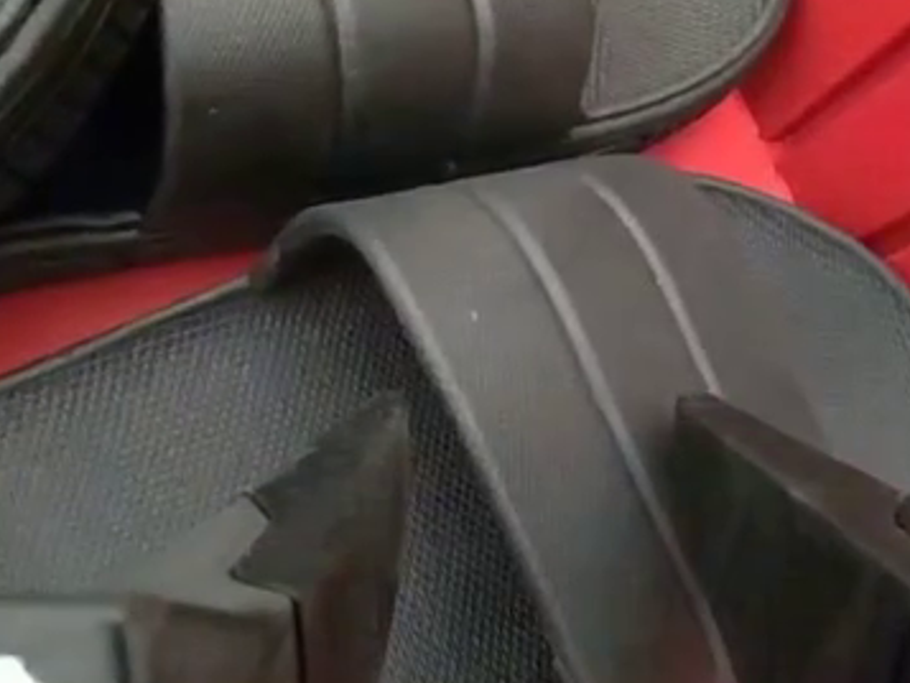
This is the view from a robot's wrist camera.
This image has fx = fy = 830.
the black slide located at (554,294) from fingertips, gripper axes (centimeters; use signs: + is right and down and forward):
(+0.2, -1.6, +0.6)
